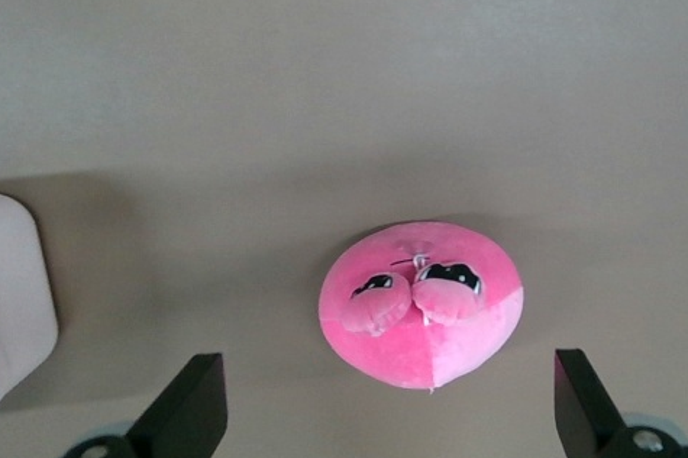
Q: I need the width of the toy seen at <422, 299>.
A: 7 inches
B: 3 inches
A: A
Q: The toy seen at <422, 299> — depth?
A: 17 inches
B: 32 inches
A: A
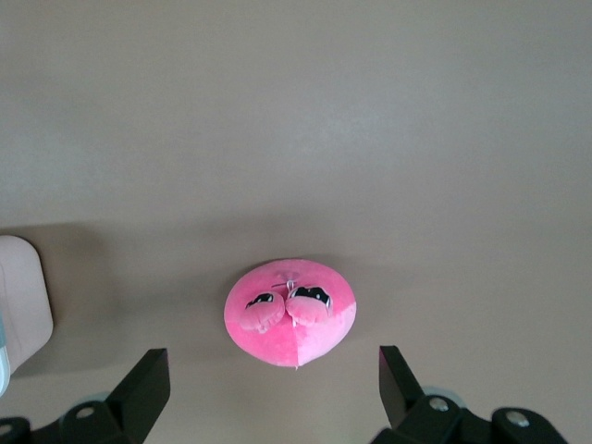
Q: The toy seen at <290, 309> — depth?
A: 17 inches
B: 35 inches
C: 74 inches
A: A
